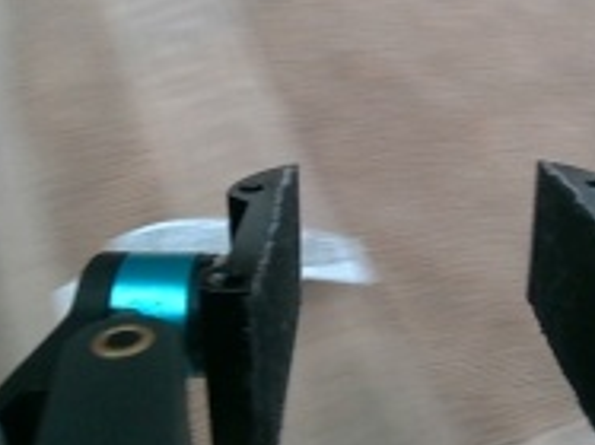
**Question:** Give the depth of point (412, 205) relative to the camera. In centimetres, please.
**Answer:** 21.4 centimetres

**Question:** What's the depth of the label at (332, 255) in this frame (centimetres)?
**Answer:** 20.0 centimetres

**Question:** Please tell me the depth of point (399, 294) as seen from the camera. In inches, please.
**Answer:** 7.8 inches

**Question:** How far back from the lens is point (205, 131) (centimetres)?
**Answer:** 23.8 centimetres

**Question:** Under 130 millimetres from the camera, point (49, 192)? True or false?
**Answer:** False

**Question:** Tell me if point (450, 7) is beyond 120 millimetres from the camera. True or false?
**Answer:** True

